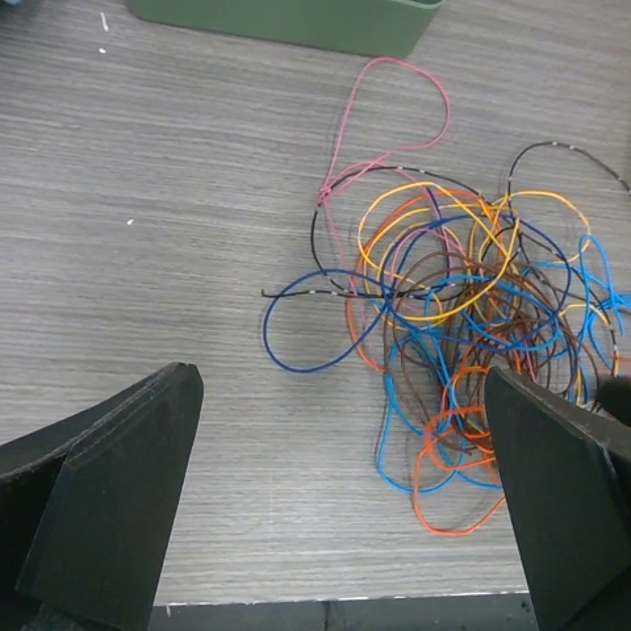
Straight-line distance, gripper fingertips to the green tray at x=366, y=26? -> The green tray at x=366, y=26 is 24.3 centimetres away.
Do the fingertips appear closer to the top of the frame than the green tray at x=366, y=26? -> No.
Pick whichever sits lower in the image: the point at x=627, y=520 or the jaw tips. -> In the image, the point at x=627, y=520 appears lower than the jaw tips.
